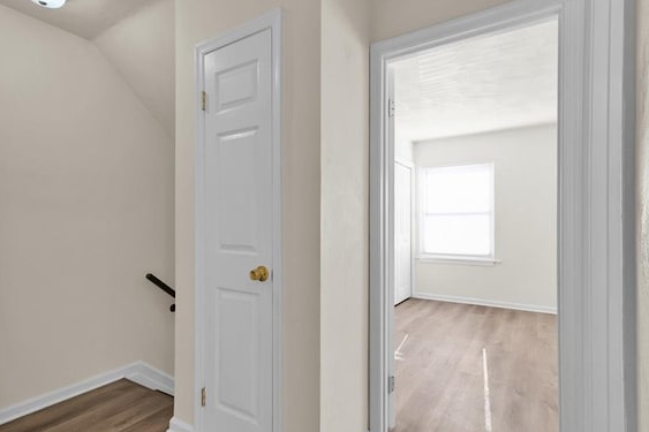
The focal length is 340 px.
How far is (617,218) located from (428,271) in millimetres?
5247

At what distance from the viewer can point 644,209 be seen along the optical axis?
293mm

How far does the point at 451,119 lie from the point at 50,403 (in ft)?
15.8

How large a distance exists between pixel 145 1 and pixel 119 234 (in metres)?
1.63

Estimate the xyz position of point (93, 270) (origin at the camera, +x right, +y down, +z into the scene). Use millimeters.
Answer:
(-1728, 408, 2480)

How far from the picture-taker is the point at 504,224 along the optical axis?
4.92 metres

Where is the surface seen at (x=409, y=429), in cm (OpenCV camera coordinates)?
(51, 128, 199)

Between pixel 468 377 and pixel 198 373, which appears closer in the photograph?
pixel 198 373

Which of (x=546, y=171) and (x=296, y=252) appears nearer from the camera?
(x=296, y=252)

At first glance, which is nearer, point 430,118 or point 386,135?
point 386,135

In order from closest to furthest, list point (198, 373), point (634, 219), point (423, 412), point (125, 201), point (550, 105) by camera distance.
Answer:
point (634, 219) < point (198, 373) < point (423, 412) < point (125, 201) < point (550, 105)

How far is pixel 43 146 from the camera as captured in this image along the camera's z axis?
88.8 inches

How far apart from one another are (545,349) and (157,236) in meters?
3.69

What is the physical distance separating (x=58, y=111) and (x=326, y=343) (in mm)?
2418

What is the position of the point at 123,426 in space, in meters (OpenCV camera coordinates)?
(-1.22, 1.28, 1.98)

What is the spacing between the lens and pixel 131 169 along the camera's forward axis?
2641 mm

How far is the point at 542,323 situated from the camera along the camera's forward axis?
413 centimetres

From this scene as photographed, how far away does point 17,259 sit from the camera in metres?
2.13

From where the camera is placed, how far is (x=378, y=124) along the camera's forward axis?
1.87 metres

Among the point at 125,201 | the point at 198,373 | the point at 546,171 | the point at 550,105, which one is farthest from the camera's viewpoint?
the point at 546,171

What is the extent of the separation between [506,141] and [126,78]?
4.72 m

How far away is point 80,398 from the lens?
2306 mm

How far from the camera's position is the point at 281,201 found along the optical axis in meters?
1.57
